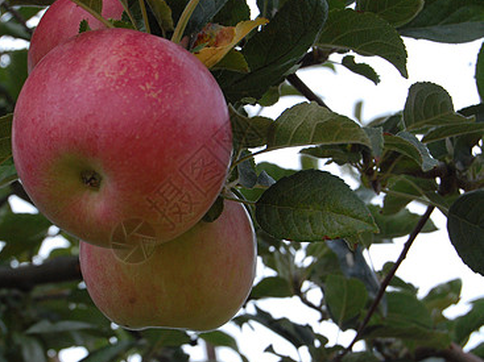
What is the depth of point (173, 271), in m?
0.526
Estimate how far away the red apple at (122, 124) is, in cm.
45.5
